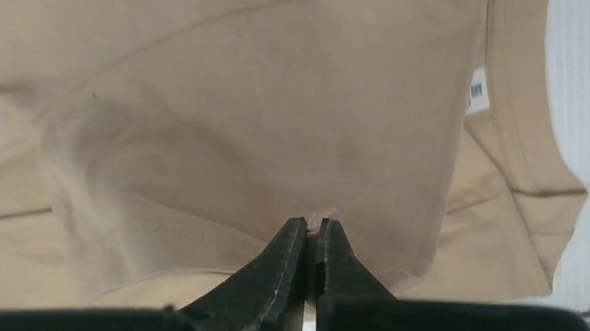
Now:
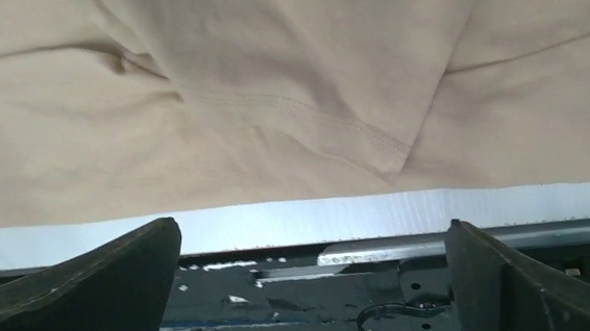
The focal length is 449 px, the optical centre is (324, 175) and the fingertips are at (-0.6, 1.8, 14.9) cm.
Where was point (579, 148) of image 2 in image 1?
[490, 276]
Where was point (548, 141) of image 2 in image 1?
[468, 271]
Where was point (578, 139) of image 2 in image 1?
[488, 270]
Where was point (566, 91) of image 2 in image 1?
[476, 236]
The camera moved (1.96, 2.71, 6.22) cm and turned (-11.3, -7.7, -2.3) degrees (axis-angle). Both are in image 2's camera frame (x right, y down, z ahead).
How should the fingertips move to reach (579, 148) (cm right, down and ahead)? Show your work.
Same point in image 1: (490, 276)
Lens distortion: small
Corrected for the turn = (490, 276) rotated by (11.3, 7.7, 2.3) degrees = (554, 197)
Shift in y = 197 - 148 = 49 px
Pixels from centre = 197 - 175 = 22 px
Depth = (focal length * move down - pixels from centre * move ahead) / shift = (449 * 2.71 - 22 * 6.22) / 49 = (1216.79 - 136.84) / 49 = 1079.95 / 49 = 22.0 cm
Right of the camera = (x - centre x) * depth / focal length = (579 - 324) * 22.0 / 449 = 12.5 cm
Down from the camera = (y - centre y) * depth / focal length = (148 - 175) * 22.0 / 449 = -1.3 cm
From the fingertips = (right, down, depth) - fingertips = (12.5, -1.3, 22.0) - (-0.6, 1.8, 14.9) = (13.1, -3.1, 7.1) cm
Between the fingers? no
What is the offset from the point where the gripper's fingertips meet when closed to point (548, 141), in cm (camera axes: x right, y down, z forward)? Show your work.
Same point in image 1: (468, 271)
Lens distortion: small
Corrected for the turn = (468, 271) rotated by (11.3, 7.7, 2.3) degrees = (531, 191)
Shift in y = 191 - 141 = 50 px
Pixels from centre = 191 - 175 = 16 px
Depth = (focal length * move down - pixels from centre * move ahead) / shift = (449 * 2.71 - 16 * 6.22) / 50 = (1216.79 - 99.52) / 50 = 1117.27 / 50 = 22.3 cm
Right of the camera = (x - centre x) * depth / focal length = (548 - 324) * 22.3 / 449 = 11.1 cm
Down from the camera = (y - centre y) * depth / focal length = (141 - 175) * 22.3 / 449 = -1.7 cm
From the fingertips = (right, down, depth) - fingertips = (11.1, -1.7, 22.3) - (-0.6, 1.8, 14.9) = (11.7, -3.5, 7.4) cm
Between the fingers? no
